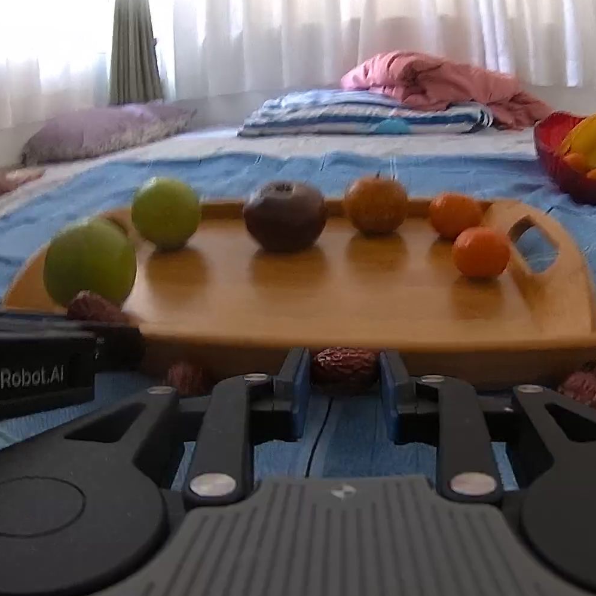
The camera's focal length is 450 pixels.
For someone behind the camera facing the same way, is the red bowl at (551,131) on their right-hand side? yes
If you kept only the pixel columns with index above width / 2, would the small orange at (481,250) still be visible? yes
When adding a border on one side to centre the small orange at (481,250), which side is left without a border, left or right? left
